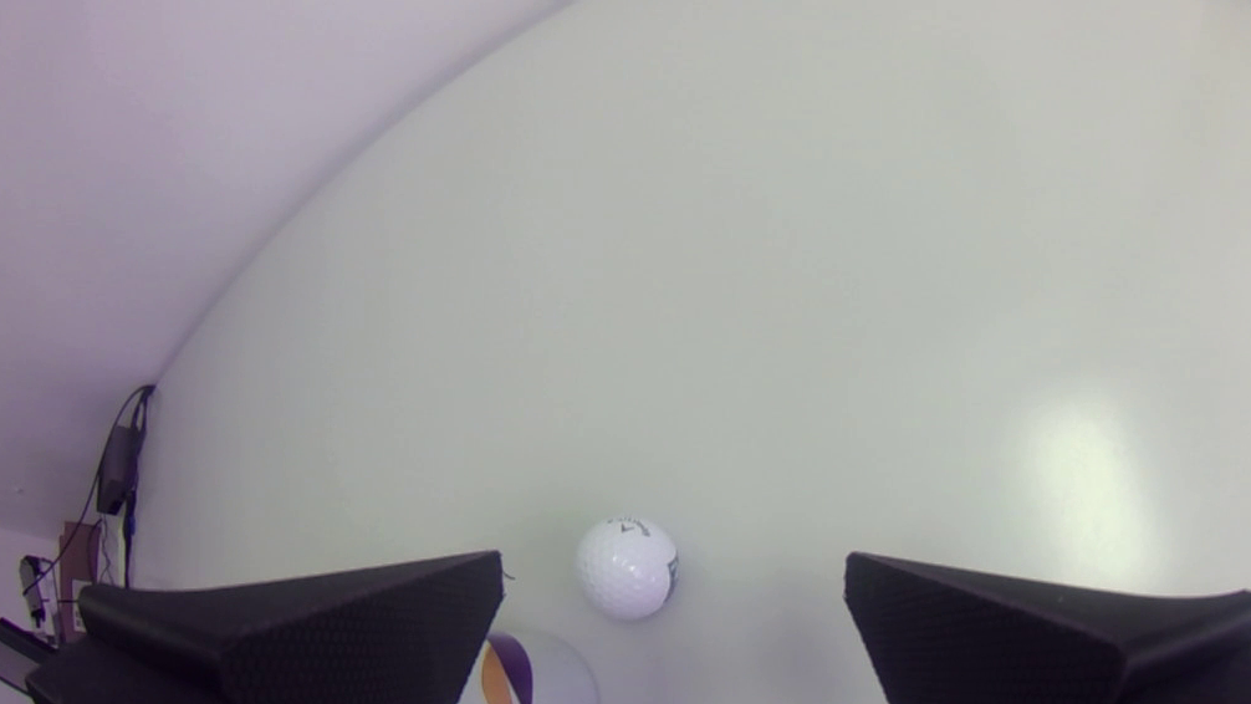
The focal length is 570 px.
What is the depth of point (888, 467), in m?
0.22
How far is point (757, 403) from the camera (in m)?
0.25
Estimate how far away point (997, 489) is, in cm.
19.7
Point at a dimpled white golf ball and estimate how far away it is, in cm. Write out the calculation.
Position in the image: (626, 570)
Edges: (575, 569), (677, 569)
Apparent size = 677 - 575 = 102 px
True size ≈ 4.1 cm
Depth = focal length × true size / apparent size = 570 × 4.1 / 102 = 22.9 cm
